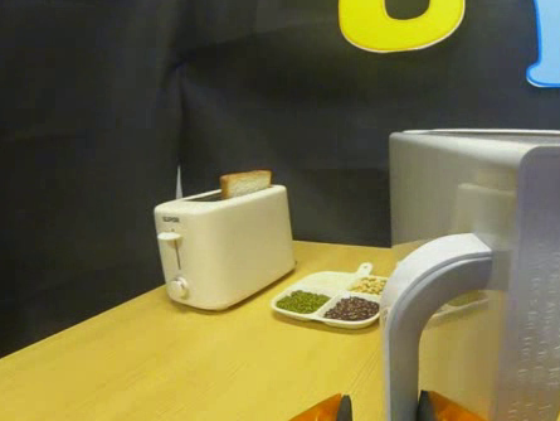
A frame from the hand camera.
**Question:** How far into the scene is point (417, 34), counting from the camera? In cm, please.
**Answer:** Estimated at 70.6 centimetres.

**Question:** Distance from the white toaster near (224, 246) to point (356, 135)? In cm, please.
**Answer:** Roughly 41.1 centimetres in a straight line.

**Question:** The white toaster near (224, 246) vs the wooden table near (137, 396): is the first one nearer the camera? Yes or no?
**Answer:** No.

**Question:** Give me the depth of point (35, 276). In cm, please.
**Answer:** Looks like 74.5 centimetres.

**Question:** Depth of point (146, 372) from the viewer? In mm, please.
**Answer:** Approximately 405 millimetres.

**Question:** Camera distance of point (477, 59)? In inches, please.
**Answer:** Roughly 25.6 inches.

